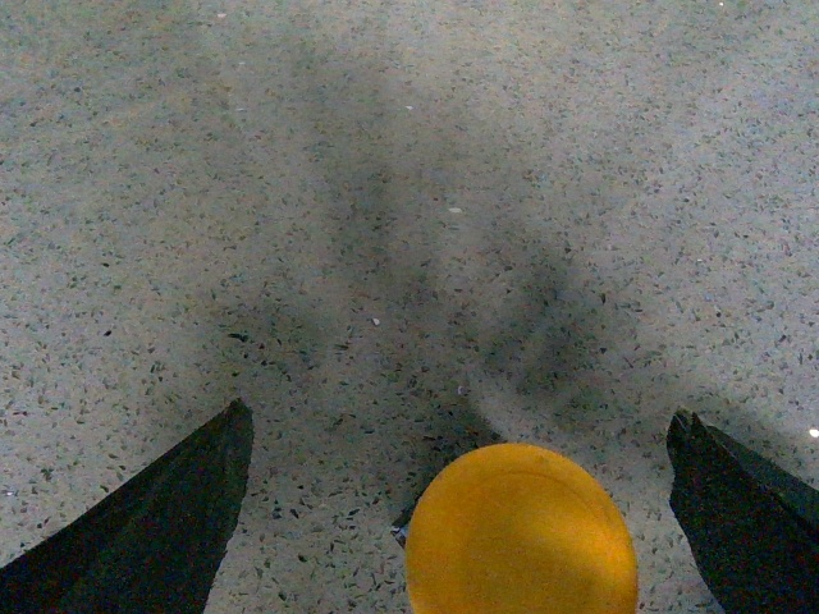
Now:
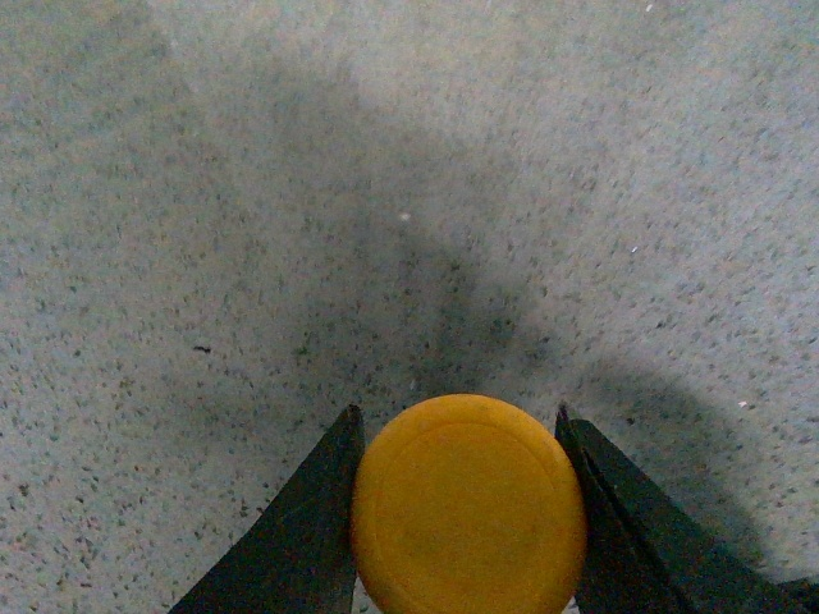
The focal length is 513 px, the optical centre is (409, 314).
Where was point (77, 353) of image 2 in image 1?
[109, 333]
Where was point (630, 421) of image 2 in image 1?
hidden
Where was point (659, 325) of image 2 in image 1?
[725, 342]
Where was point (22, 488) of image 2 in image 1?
[48, 471]
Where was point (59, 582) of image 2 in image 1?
hidden
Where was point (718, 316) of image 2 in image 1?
[789, 337]
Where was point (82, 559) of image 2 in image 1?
hidden
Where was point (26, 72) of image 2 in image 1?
[67, 36]
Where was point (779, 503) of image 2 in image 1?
out of view
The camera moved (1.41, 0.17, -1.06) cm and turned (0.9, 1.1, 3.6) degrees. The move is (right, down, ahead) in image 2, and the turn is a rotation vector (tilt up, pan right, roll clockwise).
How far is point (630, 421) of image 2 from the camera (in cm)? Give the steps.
Match in image 1: hidden, so can't triangulate
Depth: about 17.2 cm
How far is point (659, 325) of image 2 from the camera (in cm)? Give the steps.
Match in image 1: (725, 342)
Lens distortion: small
With the camera's turn undone = (725, 342) rotated by (-0.9, -1.1, -3.6) degrees = (713, 330)
Shift in x = 713 - 659 = 54 px
Pixels from centre = 713 - 409 = 304 px
Depth = (focal length * move right - pixels from centre * move ahead) / shift = (513 * 1.41 - 304 * (-1.06)) / 54 = (723.33 - (-322.24)) / 54 = 1045.57 / 54 = 19.4 cm
